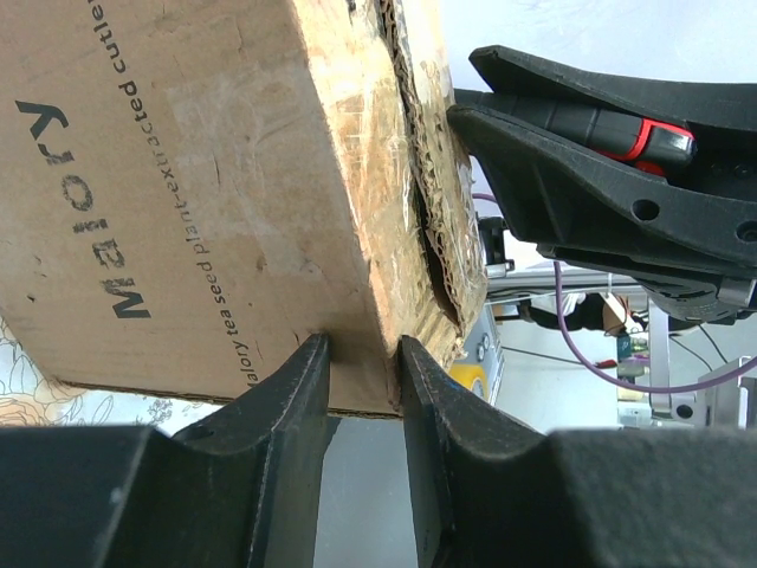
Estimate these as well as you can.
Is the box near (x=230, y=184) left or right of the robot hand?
Left, as far as I can tell.
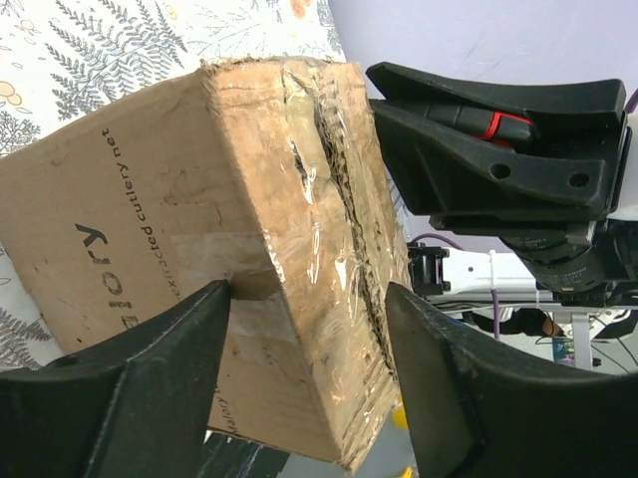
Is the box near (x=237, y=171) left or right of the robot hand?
Left, as far as I can tell.
